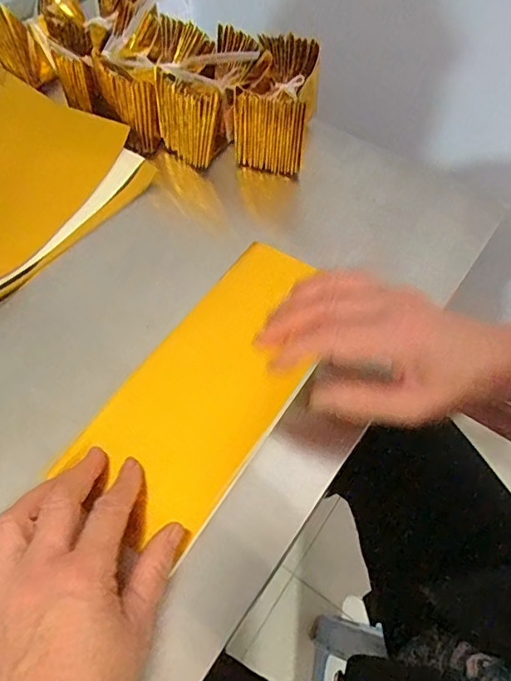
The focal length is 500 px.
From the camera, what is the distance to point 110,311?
473 millimetres

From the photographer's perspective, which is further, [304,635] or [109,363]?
[304,635]

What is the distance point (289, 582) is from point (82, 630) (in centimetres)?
79.7

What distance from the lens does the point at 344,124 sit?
2.812 feet

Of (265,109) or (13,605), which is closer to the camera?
(13,605)

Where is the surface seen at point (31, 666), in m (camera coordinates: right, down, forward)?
(-0.107, 0.155, 0.237)

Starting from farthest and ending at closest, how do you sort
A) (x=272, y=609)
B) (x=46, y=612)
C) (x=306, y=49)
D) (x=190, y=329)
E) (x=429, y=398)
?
(x=272, y=609), (x=306, y=49), (x=190, y=329), (x=429, y=398), (x=46, y=612)

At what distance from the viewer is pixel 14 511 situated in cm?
28.9

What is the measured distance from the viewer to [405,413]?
299mm

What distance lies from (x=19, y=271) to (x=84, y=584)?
0.272 meters

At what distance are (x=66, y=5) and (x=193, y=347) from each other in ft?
1.347

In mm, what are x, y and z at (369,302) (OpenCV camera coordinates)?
(68, -23, 302)

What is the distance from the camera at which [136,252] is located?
1.613 feet

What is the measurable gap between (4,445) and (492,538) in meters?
0.471

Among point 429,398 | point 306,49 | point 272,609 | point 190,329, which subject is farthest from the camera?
point 272,609

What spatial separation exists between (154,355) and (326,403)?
0.562ft

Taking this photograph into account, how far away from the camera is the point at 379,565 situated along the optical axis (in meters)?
0.550

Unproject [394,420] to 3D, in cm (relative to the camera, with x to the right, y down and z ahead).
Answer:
(8.4, 4.8, 30.3)

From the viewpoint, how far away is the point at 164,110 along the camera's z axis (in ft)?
1.495

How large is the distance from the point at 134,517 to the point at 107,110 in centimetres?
37.6

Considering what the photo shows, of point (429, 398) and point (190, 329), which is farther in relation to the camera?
point (190, 329)

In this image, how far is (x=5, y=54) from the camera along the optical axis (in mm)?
514

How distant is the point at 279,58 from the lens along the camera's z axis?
47.1 centimetres
